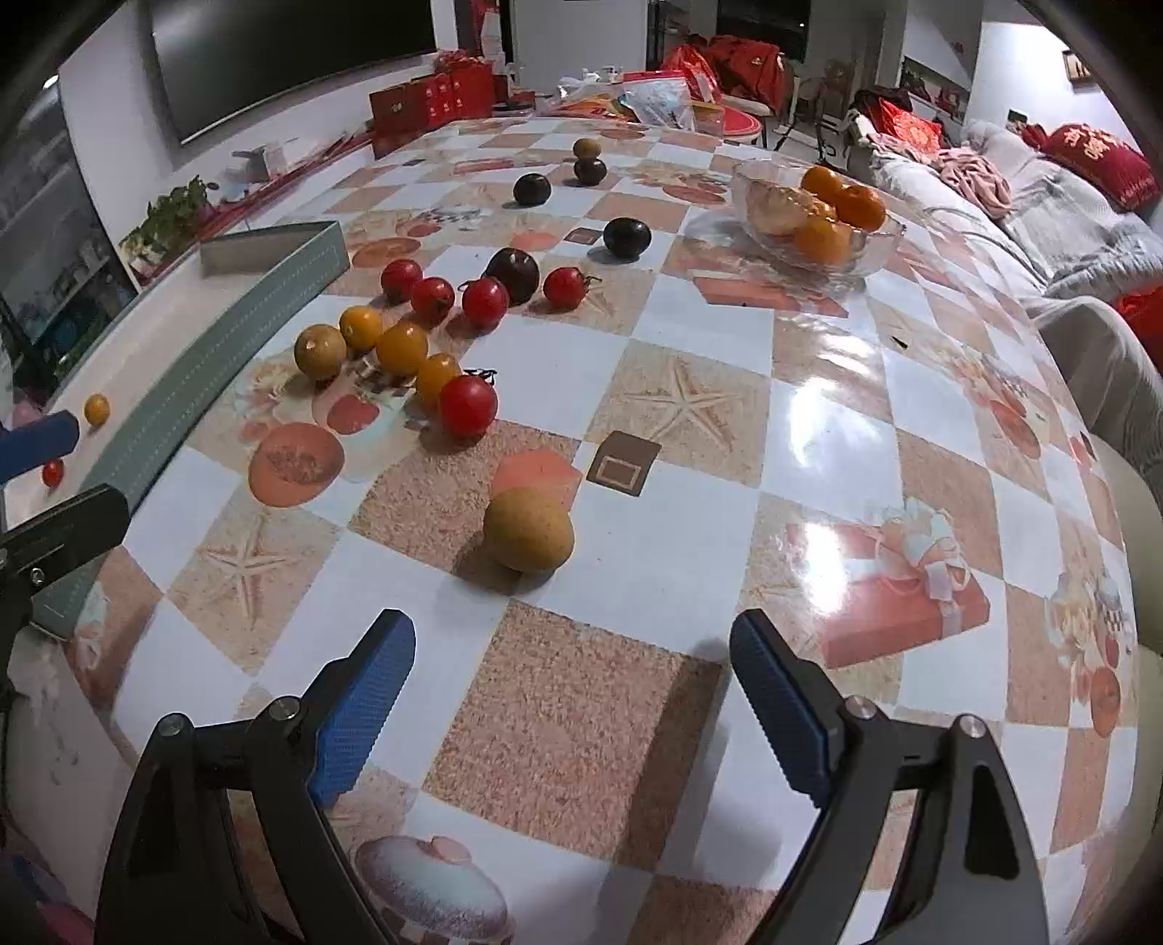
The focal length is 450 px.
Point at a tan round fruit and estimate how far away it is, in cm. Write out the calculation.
Location: (527, 523)
Opposite edges: (483, 529), (573, 529)
Size in the image = 573 - 483 = 90 px
Real size: about 2.5 cm
Depth = focal length * real size / size in the image = 450 * 2.5 / 90 = 12.5 cm
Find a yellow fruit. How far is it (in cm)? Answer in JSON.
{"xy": [361, 326], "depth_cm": 17.7}
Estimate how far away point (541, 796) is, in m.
0.098
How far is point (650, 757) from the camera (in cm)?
10.3
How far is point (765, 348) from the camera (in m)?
0.185
